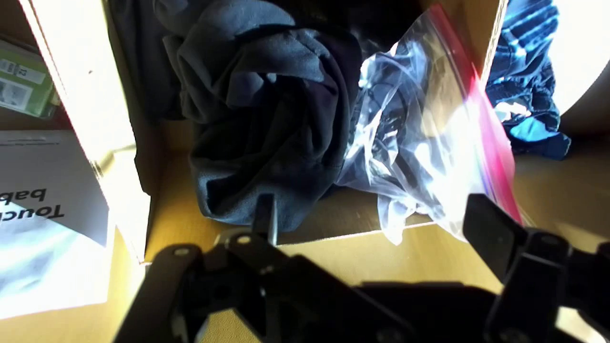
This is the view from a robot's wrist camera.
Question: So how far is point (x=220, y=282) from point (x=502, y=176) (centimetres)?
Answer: 30.8 cm

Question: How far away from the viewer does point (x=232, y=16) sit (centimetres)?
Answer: 36.9 cm

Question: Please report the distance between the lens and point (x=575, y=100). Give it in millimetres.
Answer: 766 mm

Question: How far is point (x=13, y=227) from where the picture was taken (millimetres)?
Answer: 401 mm

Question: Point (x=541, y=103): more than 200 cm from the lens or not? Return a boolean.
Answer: false

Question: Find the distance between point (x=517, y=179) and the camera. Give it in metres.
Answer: 0.705 m

